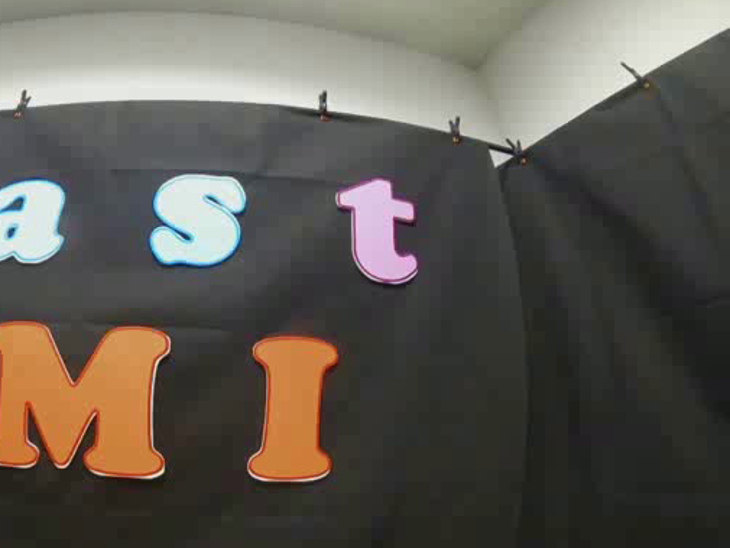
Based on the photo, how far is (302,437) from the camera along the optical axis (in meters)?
0.742

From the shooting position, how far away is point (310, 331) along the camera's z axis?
0.830 m

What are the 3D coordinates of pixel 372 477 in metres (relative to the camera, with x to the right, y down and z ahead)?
(0.027, 0.409, 0.758)

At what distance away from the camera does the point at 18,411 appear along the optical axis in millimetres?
581

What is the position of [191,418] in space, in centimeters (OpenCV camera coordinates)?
(-28.6, 27.0, 69.0)

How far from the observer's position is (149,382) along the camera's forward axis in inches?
26.99

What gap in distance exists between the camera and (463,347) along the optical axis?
939mm

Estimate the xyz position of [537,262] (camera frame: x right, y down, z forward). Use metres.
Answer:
(0.421, -0.051, 1.076)

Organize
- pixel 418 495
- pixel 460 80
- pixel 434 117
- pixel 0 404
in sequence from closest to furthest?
pixel 0 404 < pixel 418 495 < pixel 434 117 < pixel 460 80

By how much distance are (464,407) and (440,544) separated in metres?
0.315

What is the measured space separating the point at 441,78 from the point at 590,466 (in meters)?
2.050

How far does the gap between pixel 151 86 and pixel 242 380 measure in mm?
1320

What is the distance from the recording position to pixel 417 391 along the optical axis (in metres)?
0.859

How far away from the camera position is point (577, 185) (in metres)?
1.031

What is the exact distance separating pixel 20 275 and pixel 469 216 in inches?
38.90

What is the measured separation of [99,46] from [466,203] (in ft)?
4.949

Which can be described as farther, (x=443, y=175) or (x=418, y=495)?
(x=443, y=175)

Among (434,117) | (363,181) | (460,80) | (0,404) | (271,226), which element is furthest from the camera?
(460,80)

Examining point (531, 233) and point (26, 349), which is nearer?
point (26, 349)

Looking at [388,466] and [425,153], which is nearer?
[388,466]

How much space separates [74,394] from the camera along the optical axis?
0.631m

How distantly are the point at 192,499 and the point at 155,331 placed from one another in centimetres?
33.7

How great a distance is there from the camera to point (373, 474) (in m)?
0.761
